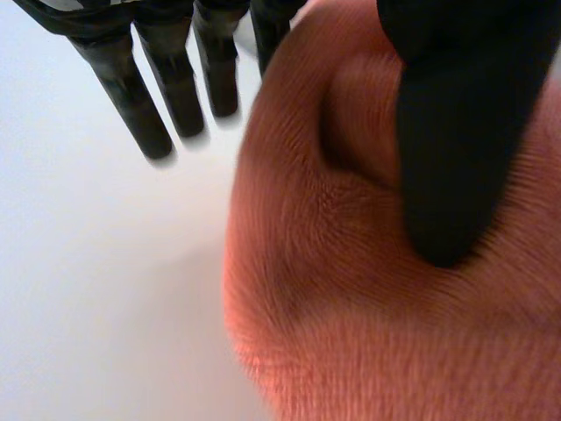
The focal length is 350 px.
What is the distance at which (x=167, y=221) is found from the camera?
0.42 metres

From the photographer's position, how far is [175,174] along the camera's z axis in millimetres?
449

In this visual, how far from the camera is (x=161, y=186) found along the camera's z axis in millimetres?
440

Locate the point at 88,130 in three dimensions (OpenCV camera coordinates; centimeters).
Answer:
(-26.1, -11.3, 46.3)

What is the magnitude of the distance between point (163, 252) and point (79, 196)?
0.13m

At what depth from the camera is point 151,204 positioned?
0.43 meters

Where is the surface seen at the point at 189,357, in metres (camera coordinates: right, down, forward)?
(-0.096, 0.151, 0.359)

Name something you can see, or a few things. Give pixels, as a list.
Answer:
- orange cloth (351, 332)

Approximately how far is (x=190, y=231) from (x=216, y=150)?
12.1 centimetres

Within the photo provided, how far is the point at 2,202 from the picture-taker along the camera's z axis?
40.9 cm

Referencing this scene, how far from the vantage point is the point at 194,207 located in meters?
0.43

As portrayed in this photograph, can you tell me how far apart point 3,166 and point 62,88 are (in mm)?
138

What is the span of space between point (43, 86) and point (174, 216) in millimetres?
283

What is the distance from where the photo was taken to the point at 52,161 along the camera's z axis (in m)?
0.44

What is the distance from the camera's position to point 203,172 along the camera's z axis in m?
0.46

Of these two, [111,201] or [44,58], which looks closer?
[111,201]

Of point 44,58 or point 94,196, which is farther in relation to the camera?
point 44,58
